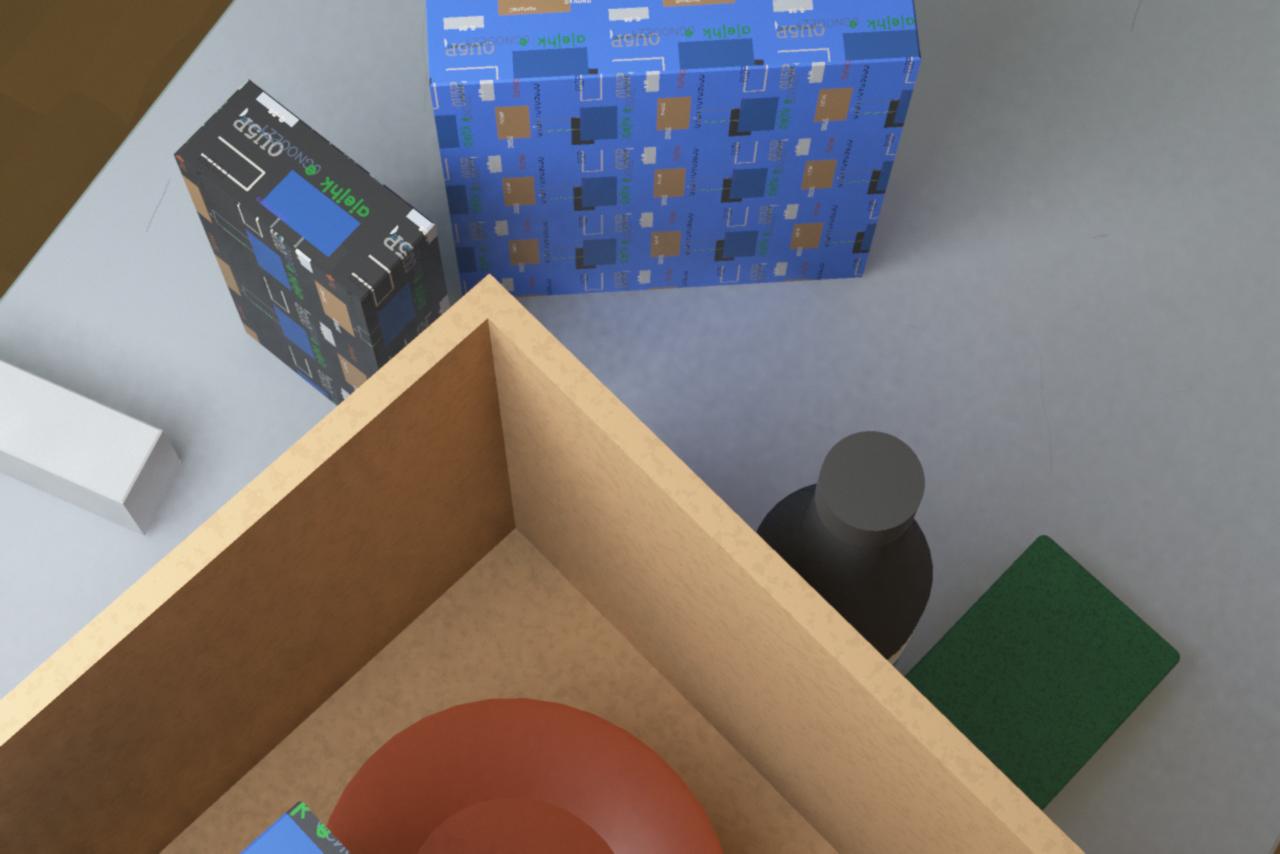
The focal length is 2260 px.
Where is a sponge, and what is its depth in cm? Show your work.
Location: (1043, 669)
Edges: (974, 603), (1112, 734)
Apparent size = √((1112 − 974)² + (734 − 603)²) = 190 px
Physical size ≈ 6.9 cm
Depth = focal length × physical size ÷ apparent size = 2260 × 6.9 ÷ 190 = 82.1 cm
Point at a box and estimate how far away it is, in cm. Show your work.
Location: (666, 138)
Edges: (439, 148), (896, 148)
Apparent size = 896 − 439 = 457 px
Physical size ≈ 16.2 cm
Depth = focal length × physical size ÷ apparent size = 2260 × 16.2 ÷ 457 = 80.1 cm
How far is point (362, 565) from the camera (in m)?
0.760
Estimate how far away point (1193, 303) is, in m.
0.914
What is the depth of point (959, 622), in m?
0.842
